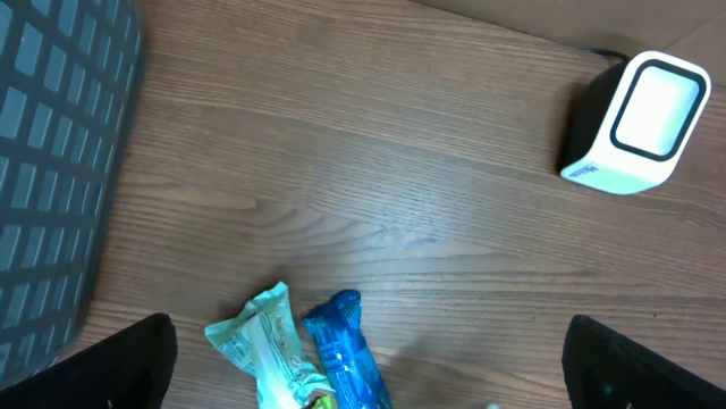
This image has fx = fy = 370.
To be aimed dead at the green packet at [255, 339], I should move in my camera view down.
Along where the gripper points, the separation between its tips and the green packet at [255, 339] is 16 cm.
The along-axis distance from the fingertips to the blue snack packet at [331, 323] works out to 18 cm.
The arm's lateral step to align the jaws with the blue snack packet at [331, 323] is 3 cm to the left.
